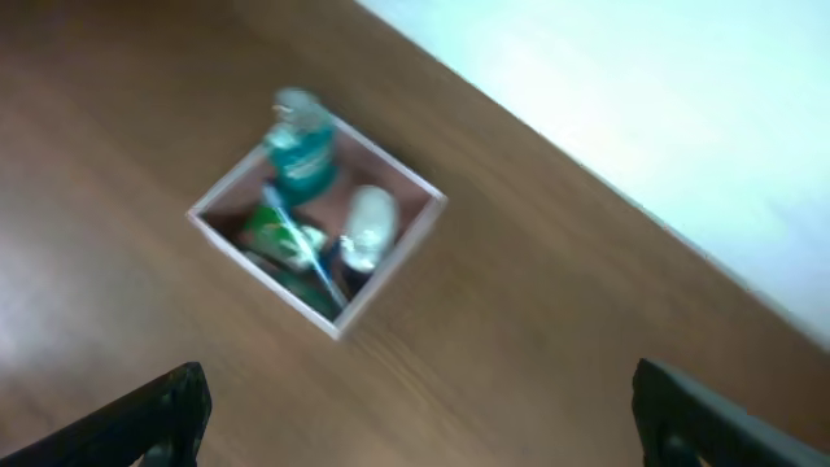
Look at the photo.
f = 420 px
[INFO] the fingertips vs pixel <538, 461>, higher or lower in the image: Higher.
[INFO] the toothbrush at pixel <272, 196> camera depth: 20 inches.
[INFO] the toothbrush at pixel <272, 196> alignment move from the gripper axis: 7 inches to the left; 4 inches down.
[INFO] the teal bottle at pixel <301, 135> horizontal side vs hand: Left.
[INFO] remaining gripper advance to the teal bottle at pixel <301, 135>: 15 inches.
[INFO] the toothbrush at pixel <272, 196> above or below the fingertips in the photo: Above.
